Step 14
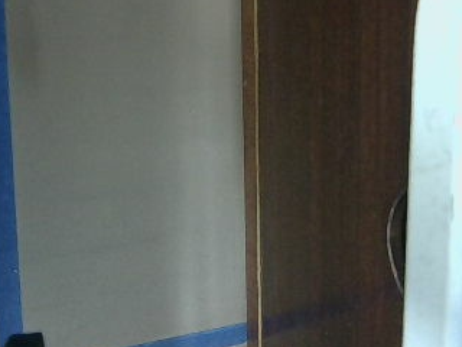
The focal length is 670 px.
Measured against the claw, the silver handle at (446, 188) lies right.
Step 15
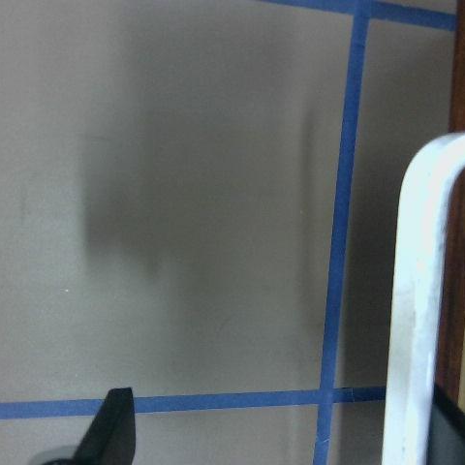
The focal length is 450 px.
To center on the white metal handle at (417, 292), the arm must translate right.
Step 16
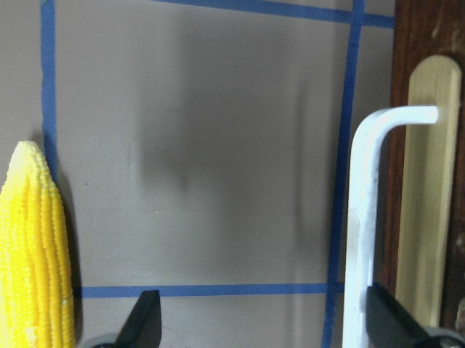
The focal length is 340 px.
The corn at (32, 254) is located six inches from the end effector's fingertips.
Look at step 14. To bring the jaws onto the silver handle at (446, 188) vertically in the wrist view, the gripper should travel two inches up.
